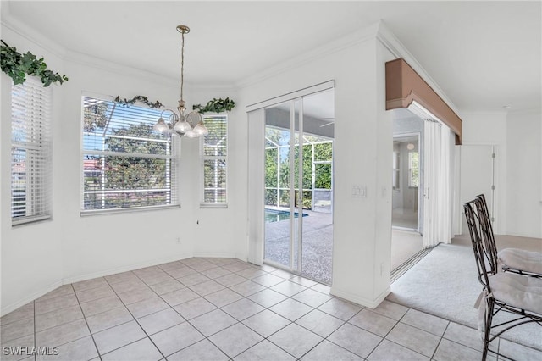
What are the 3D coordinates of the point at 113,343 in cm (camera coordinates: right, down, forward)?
(-122, 127, 210)

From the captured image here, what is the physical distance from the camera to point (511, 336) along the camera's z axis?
7.16 ft

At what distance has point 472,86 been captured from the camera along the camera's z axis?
4.35m

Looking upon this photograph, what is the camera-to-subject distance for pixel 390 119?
2.91m

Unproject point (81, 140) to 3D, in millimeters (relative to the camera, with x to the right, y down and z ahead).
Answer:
(-2325, -494, 3314)

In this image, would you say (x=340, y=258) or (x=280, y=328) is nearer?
(x=280, y=328)

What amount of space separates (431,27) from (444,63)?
3.54 feet

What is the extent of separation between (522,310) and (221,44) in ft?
11.1

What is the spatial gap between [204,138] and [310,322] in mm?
3050

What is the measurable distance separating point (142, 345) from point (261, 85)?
3256 millimetres

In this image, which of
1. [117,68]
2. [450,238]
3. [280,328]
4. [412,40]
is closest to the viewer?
[280,328]

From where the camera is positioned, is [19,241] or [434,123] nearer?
[19,241]

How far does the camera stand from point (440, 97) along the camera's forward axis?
443cm

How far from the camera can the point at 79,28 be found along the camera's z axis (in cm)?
269

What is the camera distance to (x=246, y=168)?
160 inches

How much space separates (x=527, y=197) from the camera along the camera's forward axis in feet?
18.6

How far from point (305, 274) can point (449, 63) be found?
3269 mm

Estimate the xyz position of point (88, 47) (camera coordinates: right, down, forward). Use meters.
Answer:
(-2.08, -1.51, 3.07)

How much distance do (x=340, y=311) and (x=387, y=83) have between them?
231 centimetres

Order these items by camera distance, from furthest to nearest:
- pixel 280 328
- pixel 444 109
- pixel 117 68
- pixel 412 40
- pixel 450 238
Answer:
pixel 450 238, pixel 444 109, pixel 117 68, pixel 412 40, pixel 280 328

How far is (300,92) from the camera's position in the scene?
3.29 m

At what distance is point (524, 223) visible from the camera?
5.72 m

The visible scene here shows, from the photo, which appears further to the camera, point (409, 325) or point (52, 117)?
point (52, 117)
